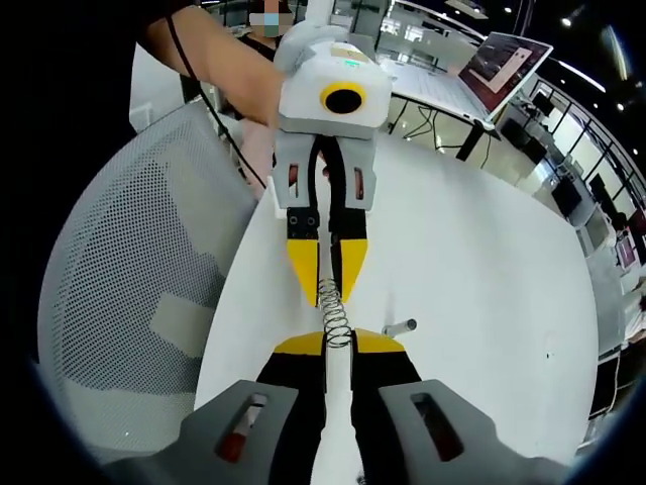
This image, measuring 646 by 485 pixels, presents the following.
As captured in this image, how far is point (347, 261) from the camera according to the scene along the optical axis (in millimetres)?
152

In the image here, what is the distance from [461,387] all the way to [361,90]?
0.329 metres

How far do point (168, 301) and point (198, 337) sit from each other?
6.7cm

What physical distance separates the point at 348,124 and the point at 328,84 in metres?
0.040

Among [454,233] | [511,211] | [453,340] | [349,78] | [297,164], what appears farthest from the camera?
[511,211]

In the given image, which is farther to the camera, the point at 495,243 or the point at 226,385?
the point at 495,243

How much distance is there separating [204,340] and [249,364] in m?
0.084

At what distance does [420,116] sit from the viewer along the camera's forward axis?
212.9 centimetres

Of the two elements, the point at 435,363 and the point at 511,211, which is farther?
the point at 511,211

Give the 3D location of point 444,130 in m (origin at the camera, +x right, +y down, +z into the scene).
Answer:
(1.359, -1.313, 2.091)

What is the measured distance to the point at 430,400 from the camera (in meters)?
0.047

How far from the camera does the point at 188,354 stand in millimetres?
188

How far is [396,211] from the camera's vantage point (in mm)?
323

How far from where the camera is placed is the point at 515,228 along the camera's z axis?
36.5 centimetres

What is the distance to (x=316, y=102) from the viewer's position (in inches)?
4.39

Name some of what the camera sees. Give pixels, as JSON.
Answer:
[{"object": "spring", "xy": [334, 314]}]

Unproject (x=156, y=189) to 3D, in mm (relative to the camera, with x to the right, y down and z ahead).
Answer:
(-171, -49, 153)

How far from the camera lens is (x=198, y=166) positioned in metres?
0.195
